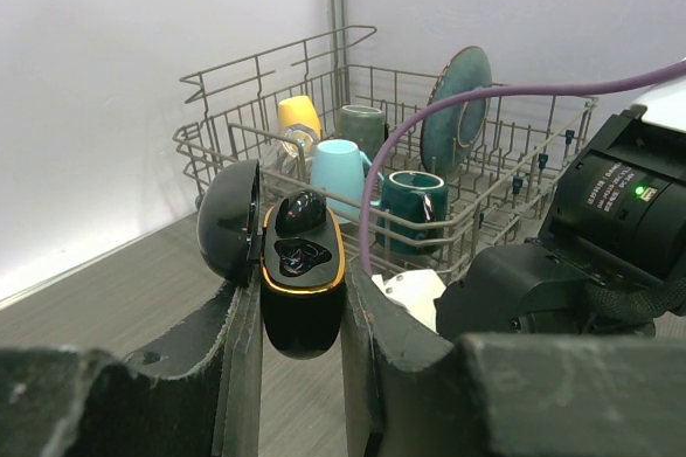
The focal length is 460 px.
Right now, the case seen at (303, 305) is 35 mm from the gripper tips.
